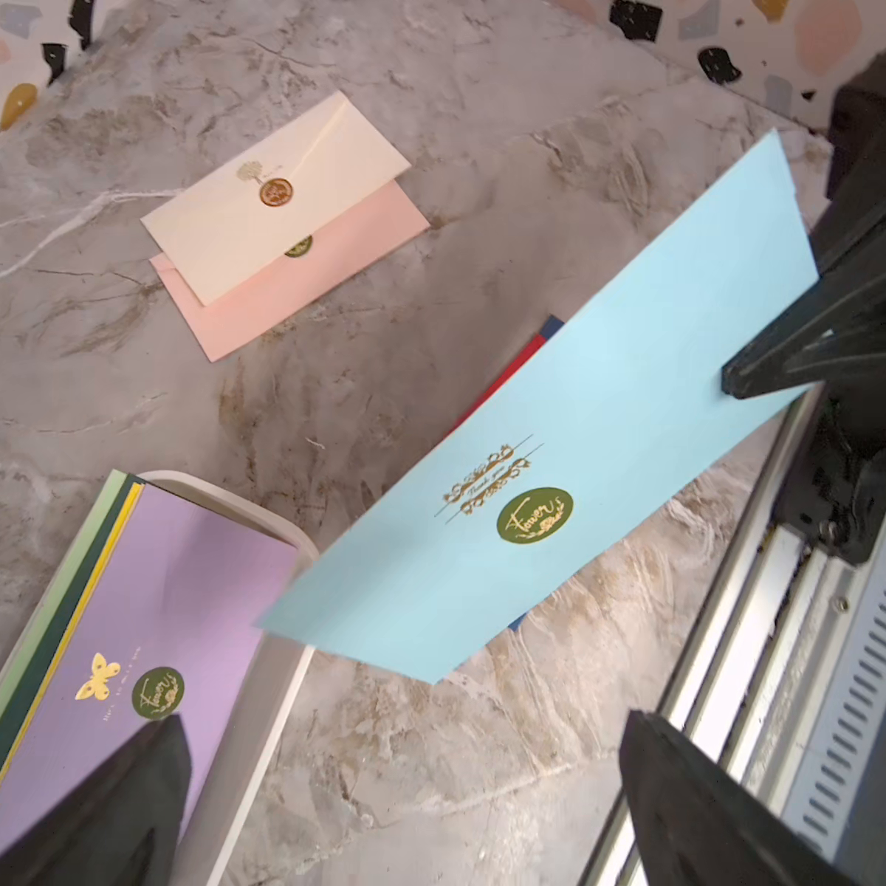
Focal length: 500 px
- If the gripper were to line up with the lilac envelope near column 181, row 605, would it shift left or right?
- Left, as far as I can tell.
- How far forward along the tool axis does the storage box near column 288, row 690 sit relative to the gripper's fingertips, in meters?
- Something like 0.141 m.
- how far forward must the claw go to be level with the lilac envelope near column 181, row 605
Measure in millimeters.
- Approximately 180 mm.
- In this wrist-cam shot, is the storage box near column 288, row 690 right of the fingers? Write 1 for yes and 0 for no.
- 0
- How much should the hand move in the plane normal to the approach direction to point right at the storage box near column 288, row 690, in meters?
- It's 0.068 m left and 0.157 m down.
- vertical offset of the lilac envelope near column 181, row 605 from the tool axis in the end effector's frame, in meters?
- Move 0.132 m down.
